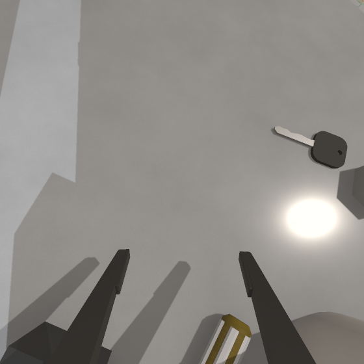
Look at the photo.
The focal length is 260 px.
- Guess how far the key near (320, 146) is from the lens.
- 20.7 centimeters.
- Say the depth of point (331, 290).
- 18.1 centimeters.
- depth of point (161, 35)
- 21.8 centimeters.
